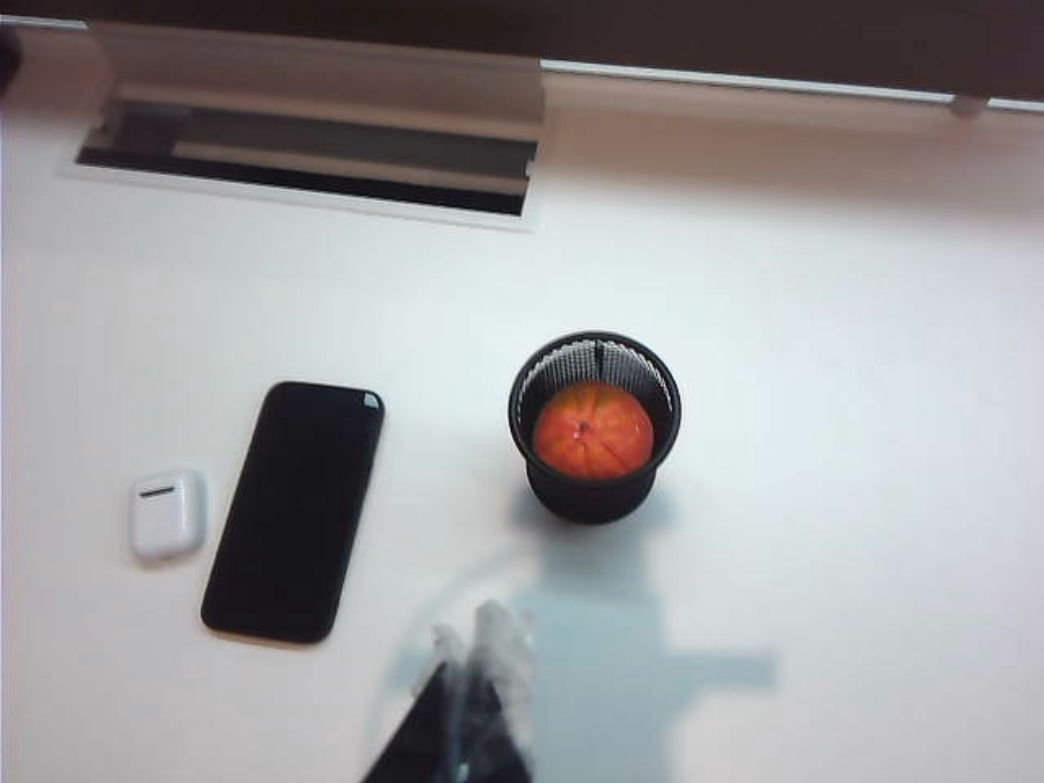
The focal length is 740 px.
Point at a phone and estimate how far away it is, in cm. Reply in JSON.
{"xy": [281, 563], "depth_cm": 45.9}
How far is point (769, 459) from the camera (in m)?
0.475
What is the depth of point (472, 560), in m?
0.463
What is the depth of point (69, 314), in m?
0.558
